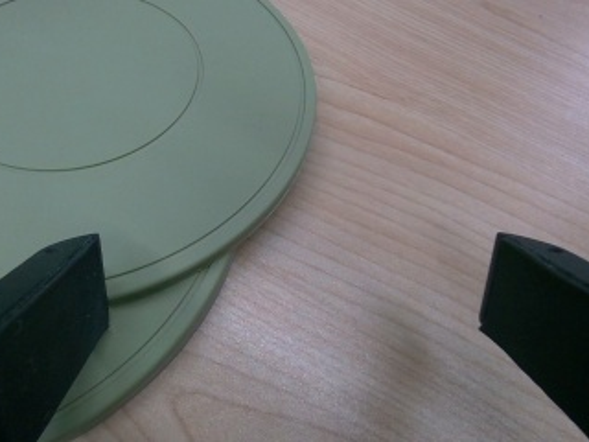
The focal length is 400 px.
<question>I'd like to know which is nearer the camera: the spot at pixel (553, 352) or the spot at pixel (575, 87).</question>
<answer>spot at pixel (553, 352)</answer>
<question>How far does the camera sit from the spot at pixel (462, 127)? In metres, please. Leave out the unit.</question>
<answer>0.162</answer>
<question>Estimate the camera's range to the spot at pixel (26, 360). In metres, please. Leave out the unit.</question>
<answer>0.057</answer>
<question>How far off is the spot at pixel (426, 218) from the spot at pixel (26, 360)? In metres, please. Leave out the unit.</question>
<answer>0.120</answer>
<question>Between the spot at pixel (553, 352) and the spot at pixel (462, 127), what's the distance? In metres, please. Leave out the unit.</question>
<answer>0.107</answer>
<question>For this image, determine the depth of the spot at pixel (426, 218). In metres, please. Leave out the unit.</question>
<answer>0.139</answer>
<question>Tell me how far into the scene the spot at pixel (400, 332) sits, measured from the camera. In metres, please. Leave out the unit.</question>
<answer>0.119</answer>
